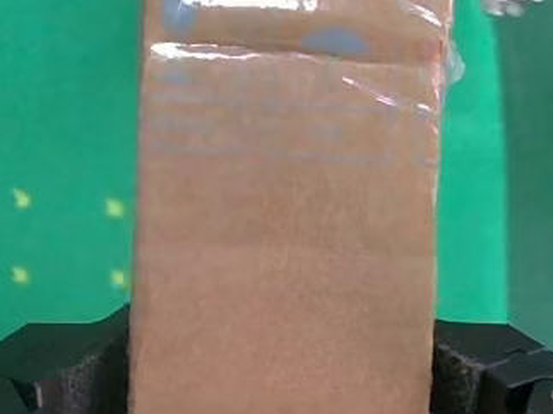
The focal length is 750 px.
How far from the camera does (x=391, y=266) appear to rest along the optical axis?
12.5 centimetres

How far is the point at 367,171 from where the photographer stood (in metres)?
0.124

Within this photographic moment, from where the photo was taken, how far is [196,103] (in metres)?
0.122

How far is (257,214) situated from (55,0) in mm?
533

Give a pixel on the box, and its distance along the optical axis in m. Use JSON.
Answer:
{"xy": [283, 274], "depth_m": 0.123}

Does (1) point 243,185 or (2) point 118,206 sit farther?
(2) point 118,206

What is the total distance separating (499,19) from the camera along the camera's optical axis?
0.698 metres

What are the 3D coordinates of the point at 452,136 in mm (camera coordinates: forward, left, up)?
(661, -150, 60)

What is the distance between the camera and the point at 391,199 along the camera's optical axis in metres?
0.125

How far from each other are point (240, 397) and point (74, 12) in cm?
53.8

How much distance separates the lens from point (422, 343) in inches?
4.92

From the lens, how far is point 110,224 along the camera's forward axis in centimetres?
56.7

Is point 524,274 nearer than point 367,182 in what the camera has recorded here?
No

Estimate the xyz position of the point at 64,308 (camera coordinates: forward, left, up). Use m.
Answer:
(0.544, 0.159, -0.076)

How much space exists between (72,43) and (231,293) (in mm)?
518

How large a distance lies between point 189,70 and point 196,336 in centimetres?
4.3

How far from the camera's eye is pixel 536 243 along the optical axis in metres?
0.657
